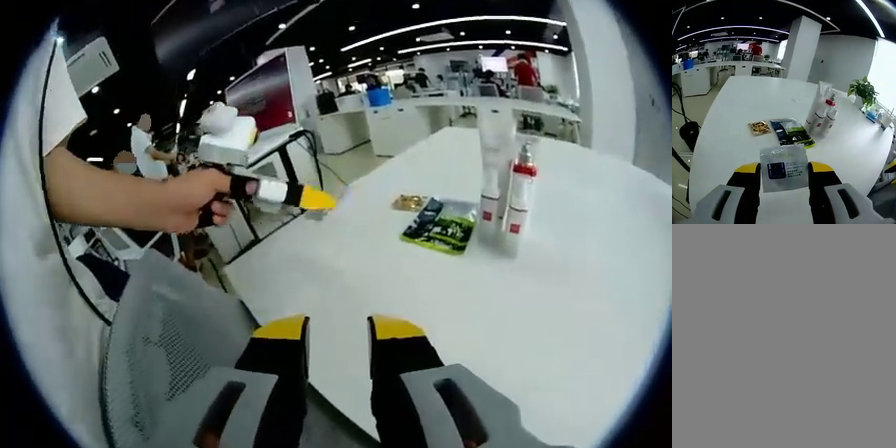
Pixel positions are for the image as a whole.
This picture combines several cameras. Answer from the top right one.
Prompt: depth of the white bench at [745, 103]
Round it. Tell me briefly.
Response: I'd estimate 42 cm.

Prompt: From the camera, how far is the red-capped bottle at [829, 102]? Round it. Tell me briefly.
Response: The camera is 31 cm from the red-capped bottle at [829, 102].

Prompt: Can you tell how far the flat silvery sachet at [783, 161] is from the camera? Round it. Tell me briefly.
Response: Roughly 10 cm.

Prompt: camera to the dark green-printed sachet at [792, 133] distance pls
Round it. Tell me briefly.
Response: Roughly 31 cm from the viewpoint.

Prompt: Depth reading at the potted plant at [862, 90]? Round it. Tell me briefly.
Response: Looks like 80 cm.

